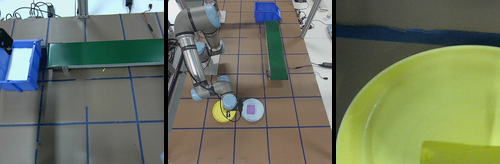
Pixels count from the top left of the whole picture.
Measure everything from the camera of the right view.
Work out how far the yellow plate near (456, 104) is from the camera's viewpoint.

200 mm

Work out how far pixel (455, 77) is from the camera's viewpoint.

193 mm

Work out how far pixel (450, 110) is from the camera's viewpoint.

202 mm

